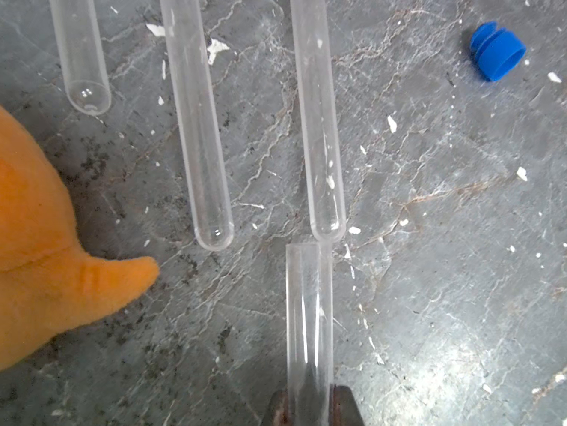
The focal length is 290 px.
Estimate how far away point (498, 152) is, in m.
0.128
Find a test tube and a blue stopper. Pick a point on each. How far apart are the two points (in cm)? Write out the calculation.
Test tube: pixel (208, 163), depth ≈ 10.6 cm
Blue stopper: pixel (496, 47), depth ≈ 12.3 cm
Difference across the image ≈ 12.8 cm
Depth difference = 12.3 − 10.6 = 1.7 cm
Distance = √(difference across the image² + depth difference²) = √(12.8² + 1.7²) = 12.9 cm
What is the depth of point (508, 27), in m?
0.138
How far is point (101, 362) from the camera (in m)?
0.101
